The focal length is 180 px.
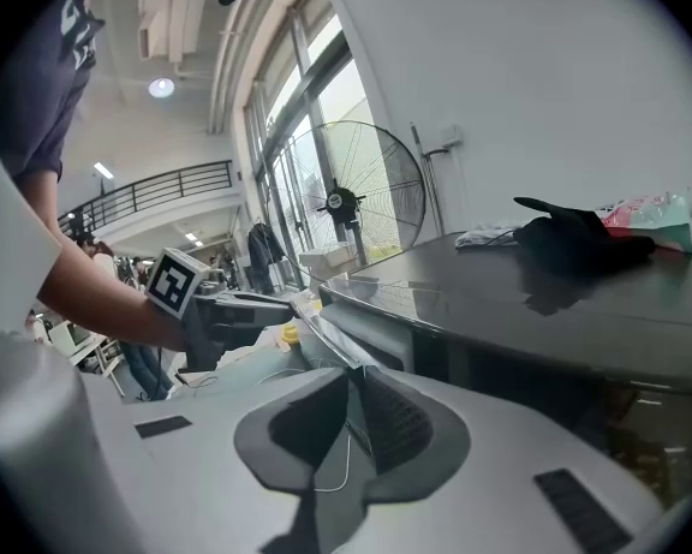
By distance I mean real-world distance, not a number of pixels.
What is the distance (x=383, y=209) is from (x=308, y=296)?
41.52 inches

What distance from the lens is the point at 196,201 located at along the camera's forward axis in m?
3.614

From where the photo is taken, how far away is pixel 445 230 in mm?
750

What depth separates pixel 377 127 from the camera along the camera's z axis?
81.8cm

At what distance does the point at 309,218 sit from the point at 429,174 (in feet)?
6.427

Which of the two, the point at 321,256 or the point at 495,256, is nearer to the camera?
the point at 495,256

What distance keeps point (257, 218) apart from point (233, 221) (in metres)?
1.657

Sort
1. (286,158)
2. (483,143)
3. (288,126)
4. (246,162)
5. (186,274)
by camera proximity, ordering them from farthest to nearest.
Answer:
(246,162) → (286,158) → (288,126) → (483,143) → (186,274)

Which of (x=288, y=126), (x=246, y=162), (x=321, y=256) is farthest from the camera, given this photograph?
(x=246, y=162)

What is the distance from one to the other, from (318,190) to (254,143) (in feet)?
8.831

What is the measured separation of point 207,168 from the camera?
3.652m

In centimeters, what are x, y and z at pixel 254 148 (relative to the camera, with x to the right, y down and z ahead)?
(-199.3, -273.7, 321.2)

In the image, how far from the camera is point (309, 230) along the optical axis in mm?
2510

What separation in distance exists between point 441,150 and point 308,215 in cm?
201.6

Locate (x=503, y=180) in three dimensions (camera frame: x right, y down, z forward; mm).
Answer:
(606, -376, 512)

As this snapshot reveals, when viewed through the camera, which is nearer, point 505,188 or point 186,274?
point 186,274

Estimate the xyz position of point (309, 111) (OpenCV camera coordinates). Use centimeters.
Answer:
(-43.1, -184.3, 160.0)

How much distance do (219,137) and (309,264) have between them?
5.180 meters

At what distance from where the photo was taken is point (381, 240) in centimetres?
106.1

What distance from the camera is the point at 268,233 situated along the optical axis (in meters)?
3.301

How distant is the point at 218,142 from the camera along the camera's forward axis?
3645 millimetres

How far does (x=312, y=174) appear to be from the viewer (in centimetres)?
202.0

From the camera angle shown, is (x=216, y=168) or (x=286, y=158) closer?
(x=286, y=158)
